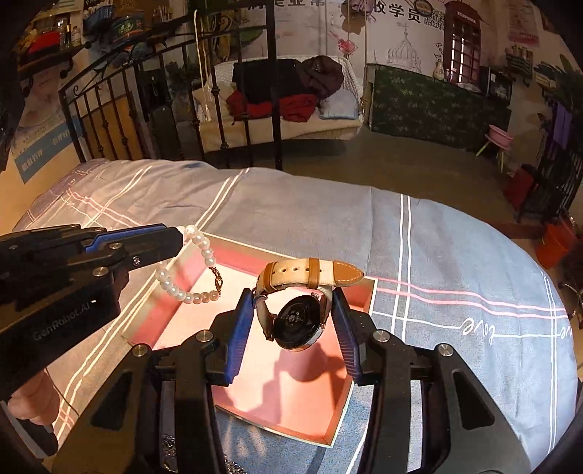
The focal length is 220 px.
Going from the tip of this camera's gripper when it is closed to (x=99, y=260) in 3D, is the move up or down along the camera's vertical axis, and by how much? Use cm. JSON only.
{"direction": "up", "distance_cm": 2.6}

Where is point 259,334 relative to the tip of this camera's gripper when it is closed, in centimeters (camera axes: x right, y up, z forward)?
(-3.2, -6.2, 7.8)

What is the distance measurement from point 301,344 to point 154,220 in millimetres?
364

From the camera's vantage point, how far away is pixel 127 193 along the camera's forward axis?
43.4cm

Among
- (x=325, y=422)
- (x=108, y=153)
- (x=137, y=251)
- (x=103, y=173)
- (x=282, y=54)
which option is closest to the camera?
(x=137, y=251)

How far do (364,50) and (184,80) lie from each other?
1.927 m

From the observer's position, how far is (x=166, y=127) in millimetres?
1256

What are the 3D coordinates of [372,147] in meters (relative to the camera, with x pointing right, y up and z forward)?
(0.714, 0.770, 1.771)

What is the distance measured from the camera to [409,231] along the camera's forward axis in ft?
0.965

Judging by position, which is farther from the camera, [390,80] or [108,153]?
[390,80]

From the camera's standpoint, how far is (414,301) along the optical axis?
0.716 feet

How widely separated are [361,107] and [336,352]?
1465 millimetres

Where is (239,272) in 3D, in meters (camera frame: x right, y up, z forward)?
(-0.061, -0.044, 0.260)

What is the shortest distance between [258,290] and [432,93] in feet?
8.286

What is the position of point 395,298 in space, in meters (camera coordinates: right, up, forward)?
(0.117, -0.070, 0.225)

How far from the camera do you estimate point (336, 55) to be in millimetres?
1796

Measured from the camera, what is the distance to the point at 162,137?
3.904ft

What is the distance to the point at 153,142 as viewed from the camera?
40.88 inches

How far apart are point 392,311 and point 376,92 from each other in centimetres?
222.0

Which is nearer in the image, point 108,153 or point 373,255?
point 373,255

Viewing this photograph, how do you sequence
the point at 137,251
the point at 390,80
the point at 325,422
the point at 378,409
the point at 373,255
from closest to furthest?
the point at 378,409, the point at 137,251, the point at 325,422, the point at 373,255, the point at 390,80

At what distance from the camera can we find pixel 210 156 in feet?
4.338

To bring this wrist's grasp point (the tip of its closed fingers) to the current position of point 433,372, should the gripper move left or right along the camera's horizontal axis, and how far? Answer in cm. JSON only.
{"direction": "right", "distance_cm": 5.0}

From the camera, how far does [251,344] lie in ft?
0.653

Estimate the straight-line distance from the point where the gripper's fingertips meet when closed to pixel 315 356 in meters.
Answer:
0.099

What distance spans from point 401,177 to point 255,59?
1386 mm
